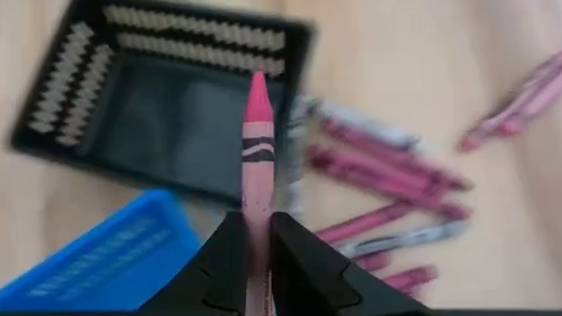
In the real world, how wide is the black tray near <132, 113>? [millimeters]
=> 152
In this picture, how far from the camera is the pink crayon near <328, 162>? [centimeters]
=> 23.9
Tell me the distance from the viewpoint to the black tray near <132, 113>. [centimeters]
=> 27.6
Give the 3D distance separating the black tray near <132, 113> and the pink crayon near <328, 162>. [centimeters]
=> 13.7
